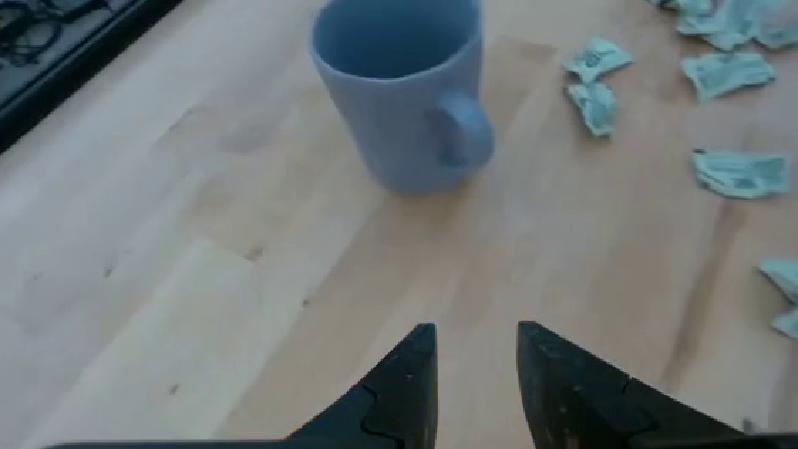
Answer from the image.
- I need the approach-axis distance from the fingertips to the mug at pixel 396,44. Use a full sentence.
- Counting only the direction the gripper points, the mug at pixel 396,44 is ahead of the jaw tips by 203 millimetres.
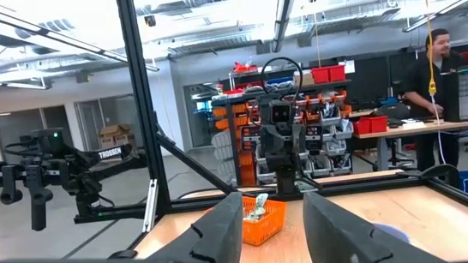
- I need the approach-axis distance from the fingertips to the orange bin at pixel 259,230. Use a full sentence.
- Counting only the direction the gripper points, the orange bin at pixel 259,230 is ahead of the jaw tips by 351 millimetres.
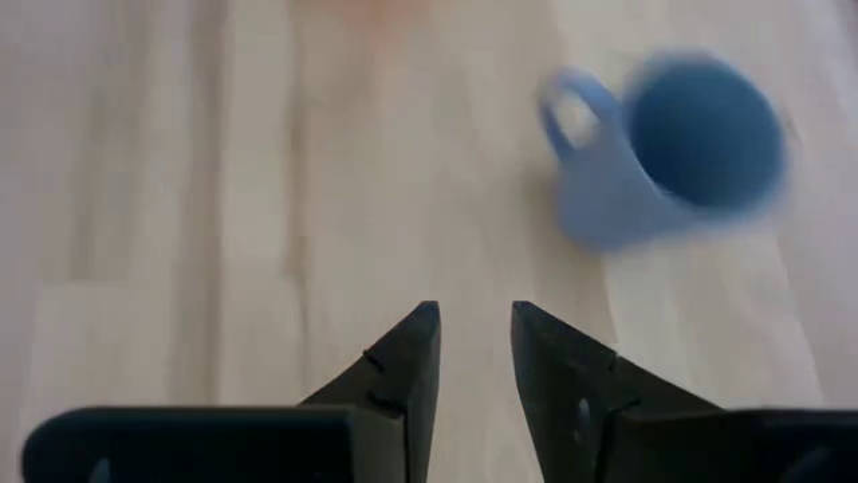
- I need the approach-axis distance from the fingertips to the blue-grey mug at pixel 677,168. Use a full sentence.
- Counting only the direction the gripper points, the blue-grey mug at pixel 677,168 is ahead of the jaw tips by 151 millimetres.
